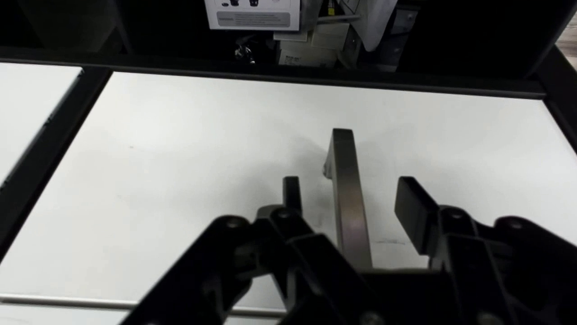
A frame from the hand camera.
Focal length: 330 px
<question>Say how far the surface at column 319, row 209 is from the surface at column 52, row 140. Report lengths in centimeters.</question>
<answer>~17.1cm</answer>
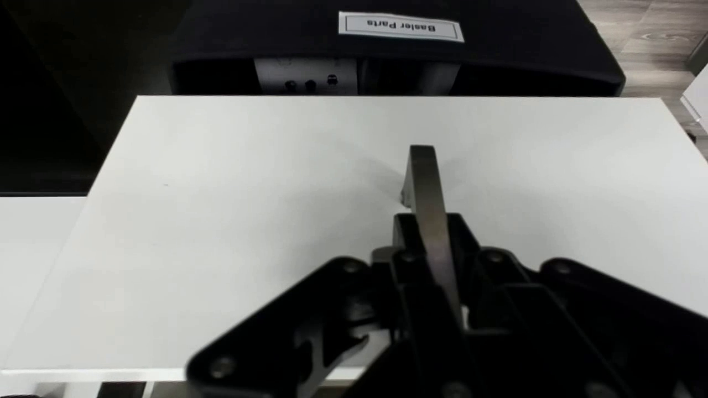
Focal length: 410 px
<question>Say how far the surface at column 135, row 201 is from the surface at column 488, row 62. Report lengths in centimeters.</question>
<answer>~23.6cm</answer>
